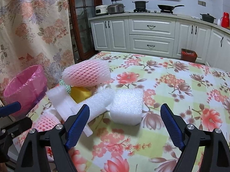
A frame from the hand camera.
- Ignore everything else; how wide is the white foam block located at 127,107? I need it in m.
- Roughly 0.061 meters
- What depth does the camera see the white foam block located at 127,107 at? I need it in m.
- Roughly 0.189 meters
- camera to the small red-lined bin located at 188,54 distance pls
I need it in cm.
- Roughly 123.1 centimeters
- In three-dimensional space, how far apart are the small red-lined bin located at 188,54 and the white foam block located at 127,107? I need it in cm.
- Roughly 141.8 centimeters
